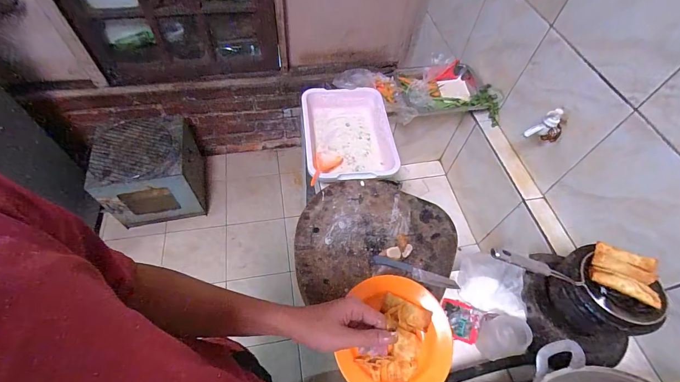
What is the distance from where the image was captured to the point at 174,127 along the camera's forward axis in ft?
5.295

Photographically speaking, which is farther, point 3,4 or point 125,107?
point 125,107

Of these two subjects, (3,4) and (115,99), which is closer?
(3,4)

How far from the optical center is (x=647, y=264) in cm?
56.8

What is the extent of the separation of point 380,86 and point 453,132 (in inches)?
12.44

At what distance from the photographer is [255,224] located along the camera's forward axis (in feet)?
5.352

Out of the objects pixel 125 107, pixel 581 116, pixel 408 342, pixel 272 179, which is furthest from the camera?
pixel 272 179

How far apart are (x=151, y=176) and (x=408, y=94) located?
1089mm

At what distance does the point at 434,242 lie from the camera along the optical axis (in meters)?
0.719

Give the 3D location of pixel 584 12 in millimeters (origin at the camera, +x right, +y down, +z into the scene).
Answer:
(519, -380, 701)

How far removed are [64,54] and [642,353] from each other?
79.67 inches

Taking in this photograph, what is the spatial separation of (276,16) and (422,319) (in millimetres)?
1322

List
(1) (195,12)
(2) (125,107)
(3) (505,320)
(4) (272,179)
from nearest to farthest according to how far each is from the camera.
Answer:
1. (3) (505,320)
2. (1) (195,12)
3. (2) (125,107)
4. (4) (272,179)

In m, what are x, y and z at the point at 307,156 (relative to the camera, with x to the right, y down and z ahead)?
(-0.082, -0.086, 0.798)

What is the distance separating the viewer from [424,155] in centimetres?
124.6

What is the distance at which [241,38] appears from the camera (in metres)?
1.455

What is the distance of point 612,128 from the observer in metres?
0.685

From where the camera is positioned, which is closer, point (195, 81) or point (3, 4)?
point (3, 4)

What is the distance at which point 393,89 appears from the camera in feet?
3.371

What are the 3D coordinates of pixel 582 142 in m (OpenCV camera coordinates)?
(0.560, -0.111, 0.758)

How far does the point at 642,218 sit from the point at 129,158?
1.693 metres

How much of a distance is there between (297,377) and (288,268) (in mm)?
474

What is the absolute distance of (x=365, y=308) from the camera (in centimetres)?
43.5
